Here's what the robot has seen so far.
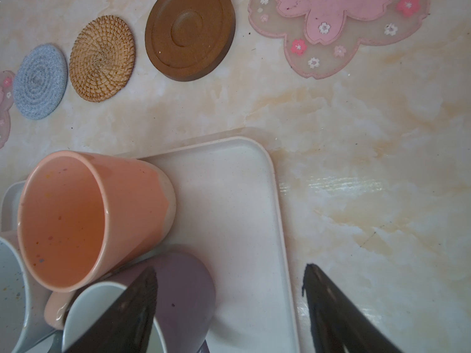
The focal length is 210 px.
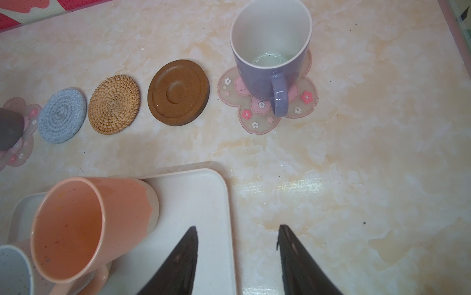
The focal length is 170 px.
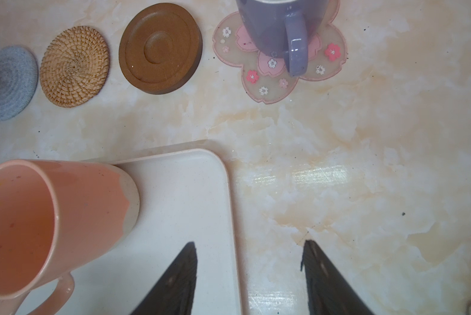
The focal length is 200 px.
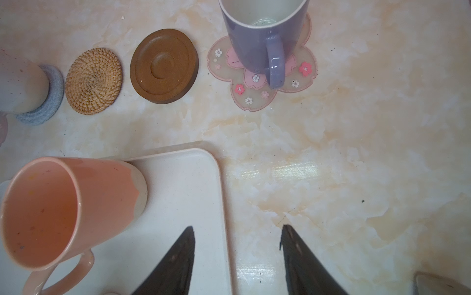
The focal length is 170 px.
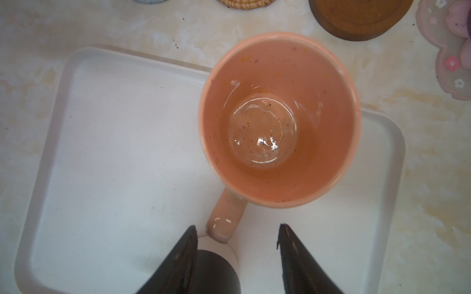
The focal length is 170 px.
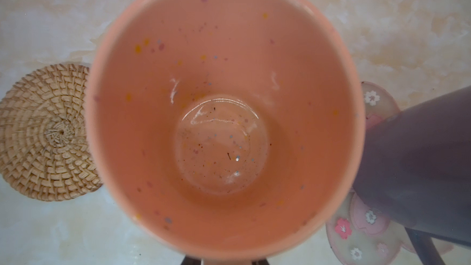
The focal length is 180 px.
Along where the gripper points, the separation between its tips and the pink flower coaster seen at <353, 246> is 0.043 meters.
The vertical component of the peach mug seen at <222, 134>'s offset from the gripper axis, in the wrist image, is 0.039 meters up.
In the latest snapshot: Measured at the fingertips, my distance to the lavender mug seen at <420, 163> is 0.117 meters.
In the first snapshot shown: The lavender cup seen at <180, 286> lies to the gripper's left.
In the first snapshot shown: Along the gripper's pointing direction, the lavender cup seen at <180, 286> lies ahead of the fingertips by 0.040 meters.
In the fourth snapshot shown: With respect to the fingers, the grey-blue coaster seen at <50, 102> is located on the left.
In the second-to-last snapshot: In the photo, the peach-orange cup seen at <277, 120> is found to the right of the gripper.
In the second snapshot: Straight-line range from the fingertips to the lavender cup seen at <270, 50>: 0.241 meters.
